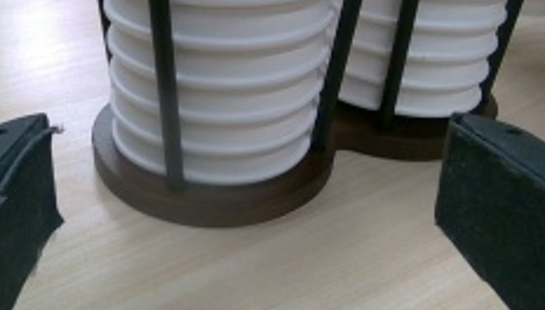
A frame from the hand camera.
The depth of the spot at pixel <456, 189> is 0.100 m.
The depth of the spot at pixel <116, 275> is 0.168 m.
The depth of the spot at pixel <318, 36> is 0.182 m.
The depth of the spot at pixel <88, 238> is 0.179 m.
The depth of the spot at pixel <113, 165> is 0.198 m.
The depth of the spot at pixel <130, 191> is 0.192 m.
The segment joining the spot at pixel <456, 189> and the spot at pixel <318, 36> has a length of 0.096 m.
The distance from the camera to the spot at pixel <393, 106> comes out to 0.233 m.
